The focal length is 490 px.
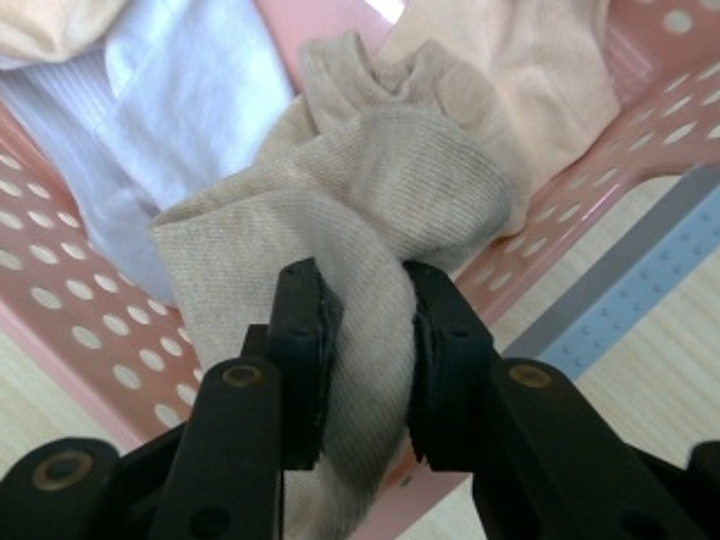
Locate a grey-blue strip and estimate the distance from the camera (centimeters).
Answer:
(628, 271), 11.5 centimeters

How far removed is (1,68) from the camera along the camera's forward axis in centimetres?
16.9

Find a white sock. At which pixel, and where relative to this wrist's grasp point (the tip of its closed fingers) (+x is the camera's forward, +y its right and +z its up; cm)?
[178,68], offset (5.0, -6.1, 7.6)

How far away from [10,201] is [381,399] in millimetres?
139

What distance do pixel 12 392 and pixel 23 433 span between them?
1.8 centimetres

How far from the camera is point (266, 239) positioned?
112 mm

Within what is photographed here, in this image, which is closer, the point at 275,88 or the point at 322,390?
the point at 322,390

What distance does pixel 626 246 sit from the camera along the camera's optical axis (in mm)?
122

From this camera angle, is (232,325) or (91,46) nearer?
(232,325)

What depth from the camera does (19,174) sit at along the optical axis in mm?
164

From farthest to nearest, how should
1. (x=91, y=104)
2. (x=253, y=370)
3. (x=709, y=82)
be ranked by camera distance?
(x=91, y=104), (x=709, y=82), (x=253, y=370)

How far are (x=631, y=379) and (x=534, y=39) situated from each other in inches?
5.34

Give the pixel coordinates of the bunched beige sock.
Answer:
(367, 203)

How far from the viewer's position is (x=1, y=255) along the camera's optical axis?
12.3 cm

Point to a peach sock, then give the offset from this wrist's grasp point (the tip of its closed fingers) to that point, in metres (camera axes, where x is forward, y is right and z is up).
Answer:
(536, 68), offset (0.069, 0.064, 0.079)

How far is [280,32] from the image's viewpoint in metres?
0.185

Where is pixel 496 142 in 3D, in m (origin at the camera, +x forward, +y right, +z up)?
(0.180, 0.048, 0.046)

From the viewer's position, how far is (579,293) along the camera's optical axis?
0.122 metres

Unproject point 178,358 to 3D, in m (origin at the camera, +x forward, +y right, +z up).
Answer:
(0.155, -0.059, -0.029)

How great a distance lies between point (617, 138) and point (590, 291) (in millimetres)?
83

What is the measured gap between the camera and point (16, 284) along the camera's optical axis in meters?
0.119
